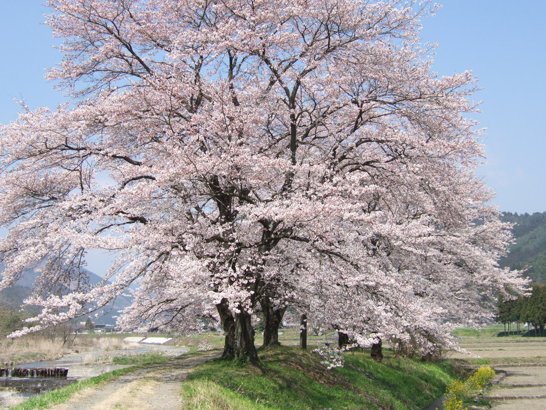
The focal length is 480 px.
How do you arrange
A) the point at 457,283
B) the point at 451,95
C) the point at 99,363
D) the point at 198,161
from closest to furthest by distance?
the point at 198,161 < the point at 451,95 < the point at 457,283 < the point at 99,363

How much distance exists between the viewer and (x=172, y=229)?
14.7 m

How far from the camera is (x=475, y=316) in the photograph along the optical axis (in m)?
32.1

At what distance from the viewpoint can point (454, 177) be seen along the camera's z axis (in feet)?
59.9

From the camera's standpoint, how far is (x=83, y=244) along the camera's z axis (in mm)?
13038

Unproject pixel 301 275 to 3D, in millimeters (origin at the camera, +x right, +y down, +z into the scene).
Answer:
(947, 2306, 15995)

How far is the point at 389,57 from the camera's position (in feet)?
55.9

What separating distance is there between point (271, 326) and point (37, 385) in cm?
1321

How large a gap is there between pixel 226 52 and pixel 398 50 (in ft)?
20.6

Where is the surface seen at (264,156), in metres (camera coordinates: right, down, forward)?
(-0.27, -1.53, 15.19)

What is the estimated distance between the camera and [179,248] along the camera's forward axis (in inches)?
563

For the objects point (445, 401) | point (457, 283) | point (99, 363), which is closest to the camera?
point (445, 401)

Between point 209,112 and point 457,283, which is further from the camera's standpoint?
point 457,283

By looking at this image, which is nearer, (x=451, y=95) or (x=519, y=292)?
(x=451, y=95)

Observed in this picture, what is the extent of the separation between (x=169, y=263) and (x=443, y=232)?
13707 millimetres

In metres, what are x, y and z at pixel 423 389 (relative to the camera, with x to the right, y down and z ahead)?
(7.94, 9.73, 26.05)

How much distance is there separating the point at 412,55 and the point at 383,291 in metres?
8.89

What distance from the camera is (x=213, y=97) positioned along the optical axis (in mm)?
15602

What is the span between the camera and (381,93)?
55.6ft

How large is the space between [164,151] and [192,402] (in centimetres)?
800

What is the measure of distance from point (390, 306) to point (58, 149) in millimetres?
11761

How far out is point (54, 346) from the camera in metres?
46.4

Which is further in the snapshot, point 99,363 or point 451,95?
point 99,363
